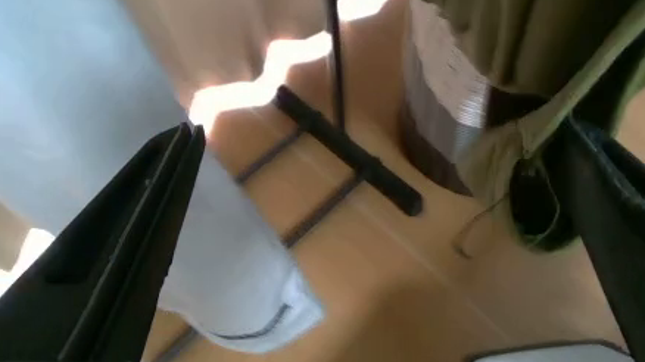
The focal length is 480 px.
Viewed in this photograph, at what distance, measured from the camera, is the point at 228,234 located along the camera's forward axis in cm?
34.8

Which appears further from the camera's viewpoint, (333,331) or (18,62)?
(333,331)

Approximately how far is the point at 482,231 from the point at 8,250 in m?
0.826

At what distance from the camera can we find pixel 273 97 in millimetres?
1019

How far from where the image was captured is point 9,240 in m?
0.835

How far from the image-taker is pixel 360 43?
1.084 m

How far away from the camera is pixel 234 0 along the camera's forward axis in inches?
32.54

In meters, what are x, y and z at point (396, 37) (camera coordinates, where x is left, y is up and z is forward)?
(-0.170, 0.331, 1.092)

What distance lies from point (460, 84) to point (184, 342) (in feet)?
1.911

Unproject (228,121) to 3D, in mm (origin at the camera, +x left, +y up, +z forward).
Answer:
(193, 124, 998)

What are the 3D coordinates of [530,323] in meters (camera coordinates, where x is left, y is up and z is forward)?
(-0.344, -0.234, 0.795)

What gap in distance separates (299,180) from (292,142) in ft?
0.283

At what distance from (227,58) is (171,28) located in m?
0.134

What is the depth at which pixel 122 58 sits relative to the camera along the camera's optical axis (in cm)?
21.5

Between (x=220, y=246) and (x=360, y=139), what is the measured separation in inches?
25.46

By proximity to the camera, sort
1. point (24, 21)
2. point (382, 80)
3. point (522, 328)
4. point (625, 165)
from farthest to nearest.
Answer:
1. point (382, 80)
2. point (522, 328)
3. point (24, 21)
4. point (625, 165)

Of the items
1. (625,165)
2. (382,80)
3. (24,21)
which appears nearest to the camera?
(625,165)

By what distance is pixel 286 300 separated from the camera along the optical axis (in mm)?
476

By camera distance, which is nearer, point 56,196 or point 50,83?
point 50,83

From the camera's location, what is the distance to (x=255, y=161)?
0.947 m

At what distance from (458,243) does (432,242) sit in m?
0.047

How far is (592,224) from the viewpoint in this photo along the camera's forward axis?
135 mm

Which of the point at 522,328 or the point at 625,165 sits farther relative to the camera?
the point at 522,328
